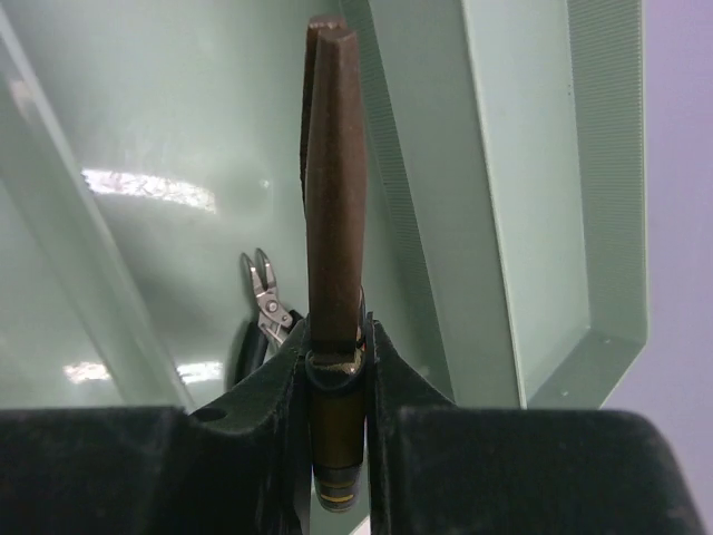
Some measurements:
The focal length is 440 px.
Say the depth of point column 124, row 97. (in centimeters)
Approximately 17.4 cm.
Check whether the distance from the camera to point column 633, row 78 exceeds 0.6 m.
no
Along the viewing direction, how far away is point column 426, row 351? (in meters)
0.305 m from the camera.
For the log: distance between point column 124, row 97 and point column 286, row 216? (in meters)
About 0.091 m, straight-line.
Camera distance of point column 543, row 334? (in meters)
Its depth is about 0.297 m.
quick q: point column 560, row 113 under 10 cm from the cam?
no
